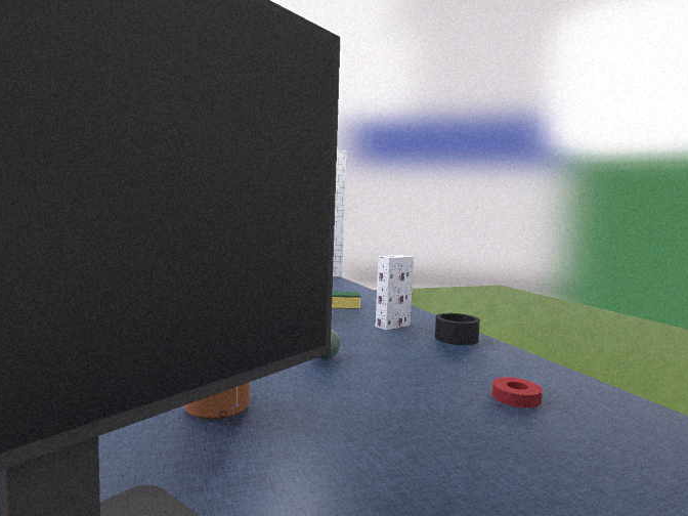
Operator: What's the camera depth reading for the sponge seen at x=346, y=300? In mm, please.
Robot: 1283 mm.
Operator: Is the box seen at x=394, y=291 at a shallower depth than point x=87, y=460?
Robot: No.
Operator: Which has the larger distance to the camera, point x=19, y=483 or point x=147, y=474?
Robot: Point x=147, y=474.
